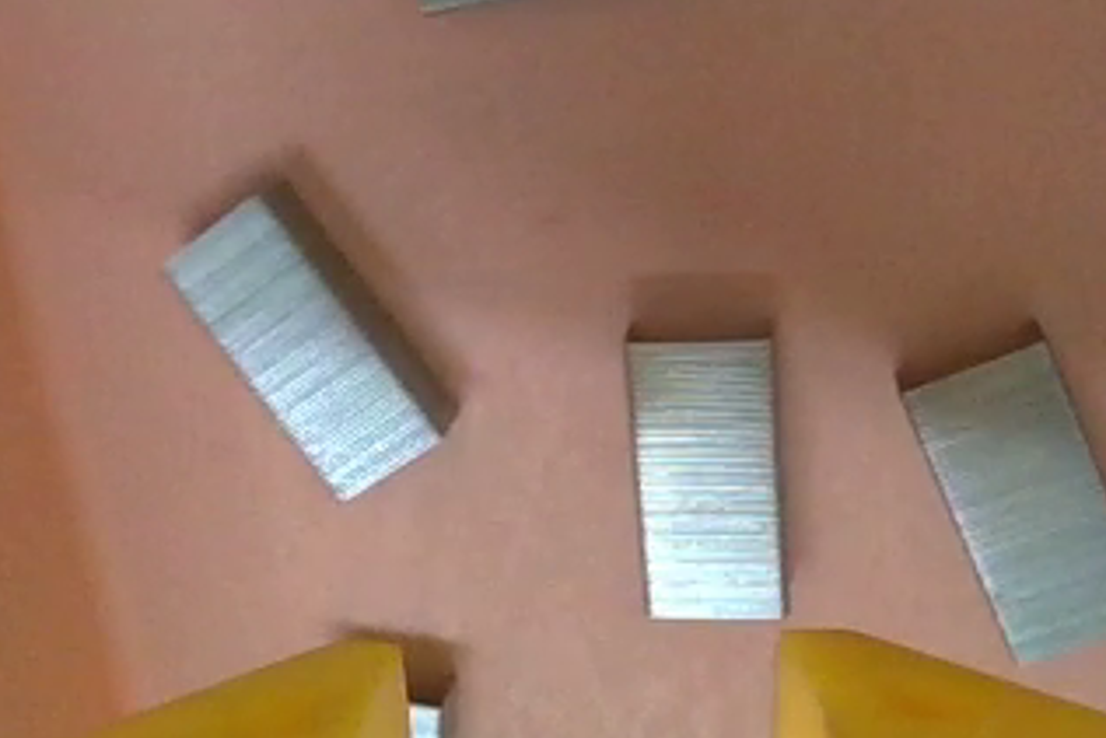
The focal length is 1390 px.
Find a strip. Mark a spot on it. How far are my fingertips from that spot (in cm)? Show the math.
Where the fingertips would meet: at (586, 710), depth ≈ 9.3 cm
Strip: at (995, 428), depth ≈ 11.6 cm
Forward = object depth − fingertip depth = 11.6 − 9.3 = 2.3 cm
Right of the fingertips ≈ 3.5 cm
Down from the fingertips ≈ -1.5 cm
Distance = √(forward² + right² + down²) = √(2.3² + 3.5² + (-1.5)²) = 4.4 cm
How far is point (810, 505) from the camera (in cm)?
12.2
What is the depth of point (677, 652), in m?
0.129
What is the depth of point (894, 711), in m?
0.076
